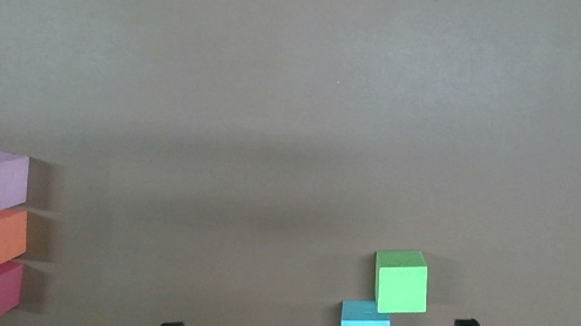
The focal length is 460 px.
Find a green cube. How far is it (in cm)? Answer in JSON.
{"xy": [399, 270], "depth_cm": 55.3}
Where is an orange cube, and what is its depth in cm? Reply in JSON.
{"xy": [0, 230], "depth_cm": 56.3}
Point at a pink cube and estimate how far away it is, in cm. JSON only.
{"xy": [0, 171], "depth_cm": 55.2}
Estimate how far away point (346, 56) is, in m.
0.574
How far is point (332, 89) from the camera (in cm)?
57.9
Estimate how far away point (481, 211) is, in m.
0.599
